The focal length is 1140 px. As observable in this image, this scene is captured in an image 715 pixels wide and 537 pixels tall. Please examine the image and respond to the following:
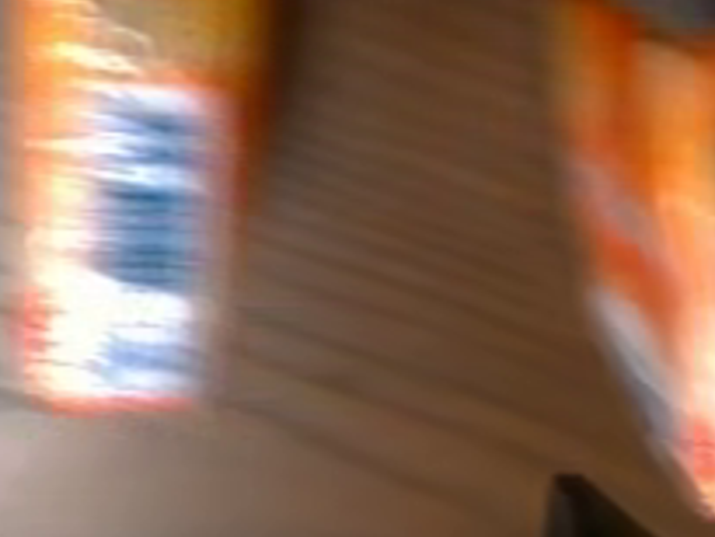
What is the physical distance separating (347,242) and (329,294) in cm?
1.1

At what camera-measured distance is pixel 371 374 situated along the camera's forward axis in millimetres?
220

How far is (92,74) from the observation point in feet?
0.448

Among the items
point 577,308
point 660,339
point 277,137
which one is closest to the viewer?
point 660,339

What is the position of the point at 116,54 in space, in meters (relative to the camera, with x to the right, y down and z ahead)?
(-0.030, -0.026, 0.136)

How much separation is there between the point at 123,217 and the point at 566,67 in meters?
0.086

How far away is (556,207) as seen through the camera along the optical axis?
20.9cm

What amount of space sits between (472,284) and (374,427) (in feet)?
0.115

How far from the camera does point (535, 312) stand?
218 mm

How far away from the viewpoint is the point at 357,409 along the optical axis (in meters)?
0.223

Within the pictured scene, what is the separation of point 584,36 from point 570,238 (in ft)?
0.143

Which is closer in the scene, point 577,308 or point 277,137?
point 277,137

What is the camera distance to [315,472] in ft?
0.748

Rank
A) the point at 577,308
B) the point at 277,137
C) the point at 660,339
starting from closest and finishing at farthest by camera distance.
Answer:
the point at 660,339 < the point at 277,137 < the point at 577,308

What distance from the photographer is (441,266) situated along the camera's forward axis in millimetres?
211

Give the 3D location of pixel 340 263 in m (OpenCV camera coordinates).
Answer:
(-0.004, -0.001, 0.209)

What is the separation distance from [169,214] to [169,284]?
0.010 metres

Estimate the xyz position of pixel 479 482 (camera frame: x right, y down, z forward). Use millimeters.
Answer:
(23, 42, 234)

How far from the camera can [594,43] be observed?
0.175m

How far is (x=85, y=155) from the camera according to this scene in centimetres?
14.1

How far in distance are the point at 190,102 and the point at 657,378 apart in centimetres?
8.7

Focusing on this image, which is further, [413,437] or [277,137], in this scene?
[413,437]
